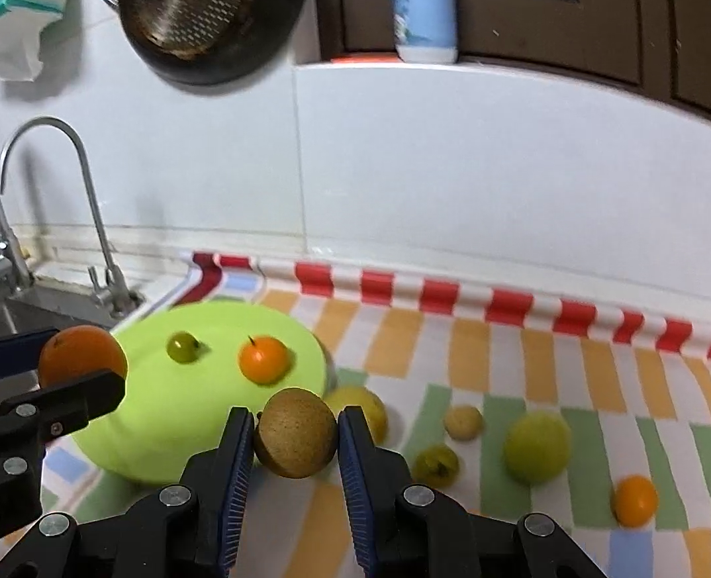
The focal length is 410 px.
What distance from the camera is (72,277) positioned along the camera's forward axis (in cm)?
52.3

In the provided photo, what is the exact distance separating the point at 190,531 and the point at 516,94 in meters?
0.390

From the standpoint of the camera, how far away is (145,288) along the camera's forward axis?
0.484 meters

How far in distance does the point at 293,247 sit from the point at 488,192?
0.226 meters

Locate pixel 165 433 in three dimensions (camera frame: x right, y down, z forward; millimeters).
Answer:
(-142, 110, 271)

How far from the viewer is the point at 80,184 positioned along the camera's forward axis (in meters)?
0.503

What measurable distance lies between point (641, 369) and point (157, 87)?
61.9 cm

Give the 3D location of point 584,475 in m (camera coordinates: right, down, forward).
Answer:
(0.175, 0.132, 0.244)

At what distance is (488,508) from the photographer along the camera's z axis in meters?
0.228

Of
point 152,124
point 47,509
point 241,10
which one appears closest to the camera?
point 47,509

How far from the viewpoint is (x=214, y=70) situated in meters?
0.358

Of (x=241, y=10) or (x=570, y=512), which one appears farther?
(x=241, y=10)

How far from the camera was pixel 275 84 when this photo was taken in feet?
1.232

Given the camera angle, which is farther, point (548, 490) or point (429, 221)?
point (429, 221)

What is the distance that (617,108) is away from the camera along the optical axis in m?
0.299

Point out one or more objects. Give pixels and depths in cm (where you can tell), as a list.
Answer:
- table [585, 559]
- brownish round fruit [296, 433]: 10.8 cm

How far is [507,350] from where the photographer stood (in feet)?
1.229

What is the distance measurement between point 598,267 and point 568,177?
0.333ft
